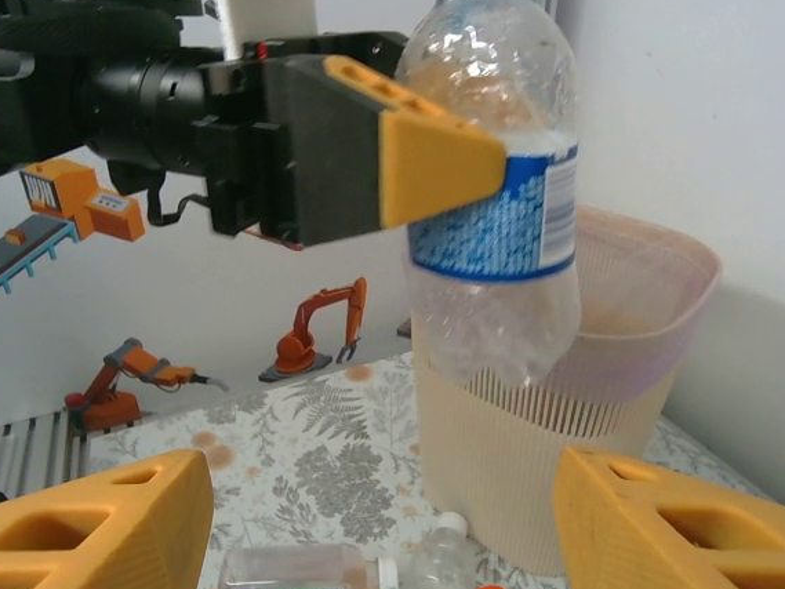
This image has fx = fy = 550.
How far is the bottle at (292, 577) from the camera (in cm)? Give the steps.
Real span ≈ 15.7 cm
Edge pixels: (220, 577), (398, 577)
Span in the image = 398 − 220 = 178 px
Distance = focal length × real span / span in the image = 550 × 15.7 / 178 = 48.5 cm
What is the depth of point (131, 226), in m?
0.690
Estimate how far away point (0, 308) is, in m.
0.665
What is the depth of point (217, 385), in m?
0.847
